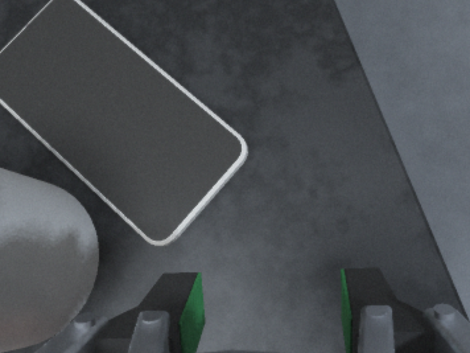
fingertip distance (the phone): 17.7 cm
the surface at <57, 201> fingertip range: 15.7 cm
